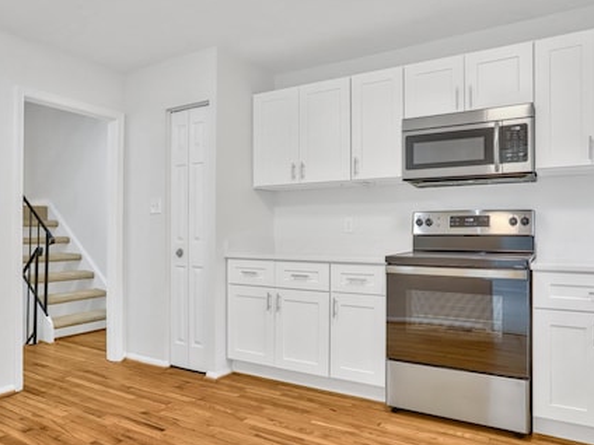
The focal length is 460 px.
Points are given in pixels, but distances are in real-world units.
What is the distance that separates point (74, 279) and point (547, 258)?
4.74 metres

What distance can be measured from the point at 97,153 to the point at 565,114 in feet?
16.4

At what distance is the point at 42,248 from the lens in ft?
16.7

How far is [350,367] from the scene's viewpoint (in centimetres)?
300

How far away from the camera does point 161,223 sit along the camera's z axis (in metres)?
3.75

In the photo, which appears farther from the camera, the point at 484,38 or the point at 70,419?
the point at 484,38

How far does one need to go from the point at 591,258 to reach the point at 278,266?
198 cm

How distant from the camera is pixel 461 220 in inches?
122

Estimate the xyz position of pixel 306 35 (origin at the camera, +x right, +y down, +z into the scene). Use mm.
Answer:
(60, -1297, 3272)

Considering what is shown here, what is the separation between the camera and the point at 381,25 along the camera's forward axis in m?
3.12

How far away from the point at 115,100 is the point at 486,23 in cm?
292

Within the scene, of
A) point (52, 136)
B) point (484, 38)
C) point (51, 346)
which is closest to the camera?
point (484, 38)

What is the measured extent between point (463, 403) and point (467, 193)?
138 centimetres

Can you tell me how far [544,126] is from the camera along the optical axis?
2697 millimetres

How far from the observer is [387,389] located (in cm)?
282

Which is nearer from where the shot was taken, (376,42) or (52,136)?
(376,42)

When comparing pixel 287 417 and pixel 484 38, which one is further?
pixel 484 38

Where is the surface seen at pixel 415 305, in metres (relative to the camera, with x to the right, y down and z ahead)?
(0.71, 0.50, 2.75)

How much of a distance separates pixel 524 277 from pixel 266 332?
1.74 metres

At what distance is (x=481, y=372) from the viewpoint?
256cm

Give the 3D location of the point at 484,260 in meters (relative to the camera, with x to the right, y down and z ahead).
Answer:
(1.03, 0.22, 2.56)

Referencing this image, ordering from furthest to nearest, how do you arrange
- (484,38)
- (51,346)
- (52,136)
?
(52,136)
(51,346)
(484,38)

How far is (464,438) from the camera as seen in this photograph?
2434mm
